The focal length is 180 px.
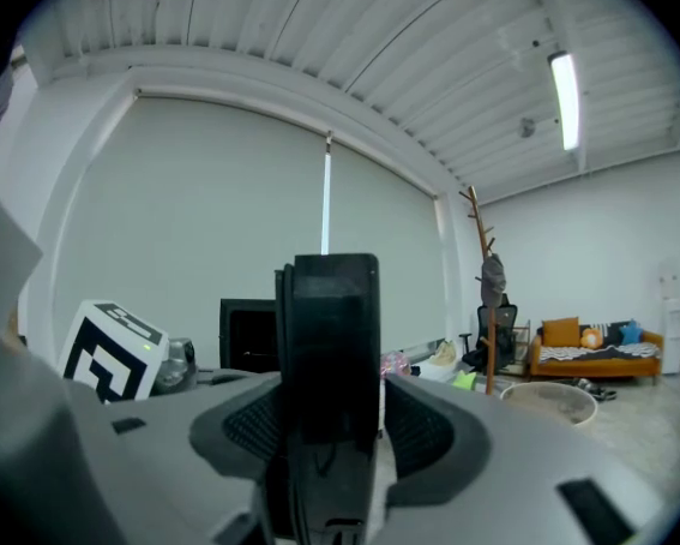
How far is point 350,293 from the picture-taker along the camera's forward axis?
0.097 metres

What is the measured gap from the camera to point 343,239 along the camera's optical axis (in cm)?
141.4

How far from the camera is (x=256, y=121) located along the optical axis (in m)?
1.138

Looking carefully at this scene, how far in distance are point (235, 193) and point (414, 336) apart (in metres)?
1.985

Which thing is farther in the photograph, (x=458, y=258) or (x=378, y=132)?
(x=458, y=258)

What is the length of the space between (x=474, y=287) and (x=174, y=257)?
319.2cm

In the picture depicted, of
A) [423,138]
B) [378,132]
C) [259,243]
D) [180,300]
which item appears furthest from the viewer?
[423,138]

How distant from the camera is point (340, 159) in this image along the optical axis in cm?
153.0

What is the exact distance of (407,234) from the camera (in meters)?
1.886

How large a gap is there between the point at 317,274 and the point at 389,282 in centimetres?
159.8

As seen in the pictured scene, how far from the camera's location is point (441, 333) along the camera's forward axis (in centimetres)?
204.3

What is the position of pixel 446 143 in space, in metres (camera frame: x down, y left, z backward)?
(-1.597, -1.297, -1.784)

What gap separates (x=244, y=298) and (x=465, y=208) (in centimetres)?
330.8

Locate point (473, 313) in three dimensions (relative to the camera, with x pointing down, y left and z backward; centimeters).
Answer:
(55.5, -184.9, -214.2)

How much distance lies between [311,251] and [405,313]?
3.641 ft

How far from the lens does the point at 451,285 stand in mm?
2121

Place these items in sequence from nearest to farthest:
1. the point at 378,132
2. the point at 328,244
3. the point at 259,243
the point at 259,243
the point at 328,244
the point at 378,132

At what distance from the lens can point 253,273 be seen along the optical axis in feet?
3.363

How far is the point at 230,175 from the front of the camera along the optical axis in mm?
1008

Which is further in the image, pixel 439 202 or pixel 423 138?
pixel 439 202

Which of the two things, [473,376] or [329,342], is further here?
[473,376]

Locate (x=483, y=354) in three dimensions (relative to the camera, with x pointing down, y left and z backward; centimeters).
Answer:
(42.9, -77.0, -75.8)

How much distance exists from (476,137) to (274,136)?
7.324ft
